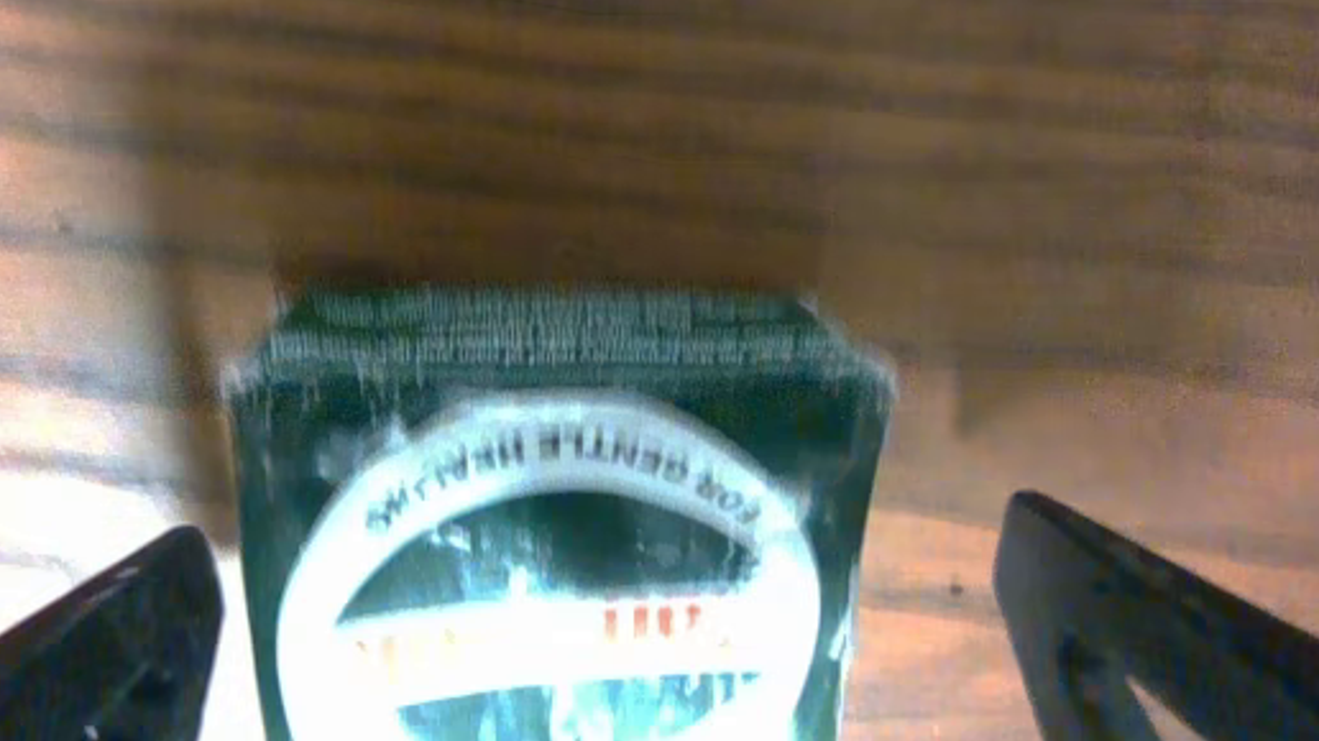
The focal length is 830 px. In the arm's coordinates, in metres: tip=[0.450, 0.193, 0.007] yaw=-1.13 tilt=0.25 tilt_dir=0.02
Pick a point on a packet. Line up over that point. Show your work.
Packet: at (555, 468)
Spot straight below the gripper: (584, 586)
Error right in the picture ≈ -0.003 m
Error up in the picture ≈ 0.017 m
Picture right, in the arm's axes = (cos(yaw), sin(yaw)) = (cos(-1.13), sin(-1.13)) = (0.427, -0.904)
Picture up, in the arm's axes = (-sin(yaw), cos(yaw)) = (0.904, 0.427)
Move = error right × picture right + error up × picture up = -0.003 × (0.427, -0.904) + 0.017 × (0.904, 0.427) = (0.014, 0.010) m
New position = tip + move = (0.450, 0.193) + (0.014, 0.010) = (0.464, 0.203) m
Length of the move = √(0.014² + 0.010²) = 0.017 m
Already lined up (within 0.02 m)? 0.017 < 0.02, so yes
